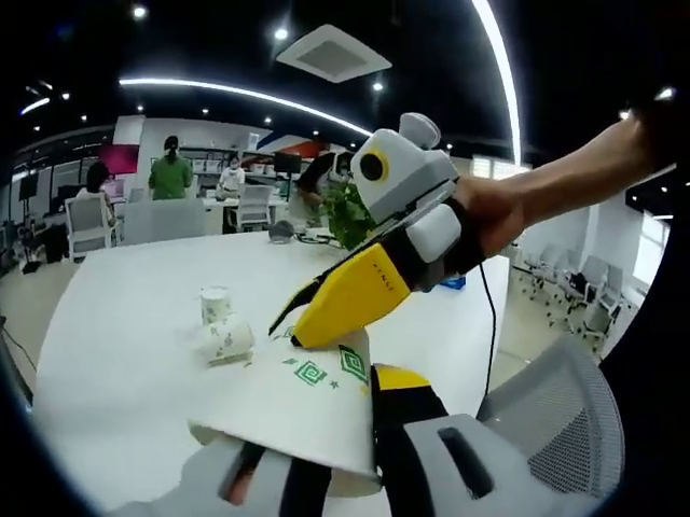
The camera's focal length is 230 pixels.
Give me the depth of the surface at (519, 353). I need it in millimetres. The depth is 1660 mm.
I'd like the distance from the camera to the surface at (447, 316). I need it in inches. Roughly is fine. Approximately 22 in.
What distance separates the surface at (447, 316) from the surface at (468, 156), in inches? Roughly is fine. The distance is about 242 in.
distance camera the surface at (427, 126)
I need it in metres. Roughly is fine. Approximately 0.16 m.
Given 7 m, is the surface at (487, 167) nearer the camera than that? yes
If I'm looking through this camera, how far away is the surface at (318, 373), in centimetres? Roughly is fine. It's roughly 7 cm from the lens.
